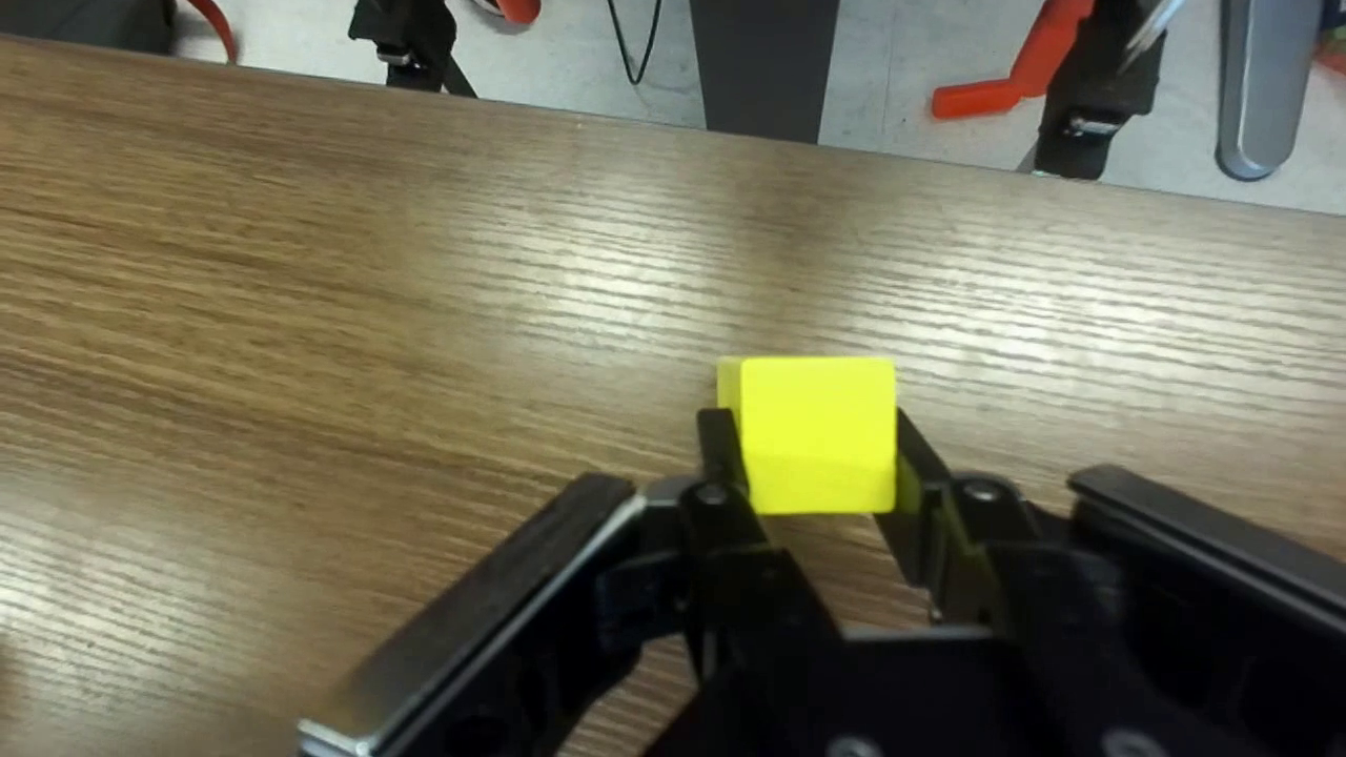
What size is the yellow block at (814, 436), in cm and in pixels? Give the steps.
Actual size ≈ 3.0 cm
Edge pixels: (739, 436), (895, 436)
Apparent size = 895 − 739 = 156 px
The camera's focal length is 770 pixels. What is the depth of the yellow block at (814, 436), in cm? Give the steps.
Distance = focal length × actual size / apparent size = 770 × 3.0 / 156 = 14.8 cm
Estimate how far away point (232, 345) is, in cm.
24.8
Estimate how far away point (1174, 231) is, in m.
0.221
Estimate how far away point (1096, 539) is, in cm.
11.7
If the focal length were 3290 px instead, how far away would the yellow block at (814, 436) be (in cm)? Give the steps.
Distance = focal length × actual size / apparent size = 3290 × 3.0 / 156 = 63.3 cm
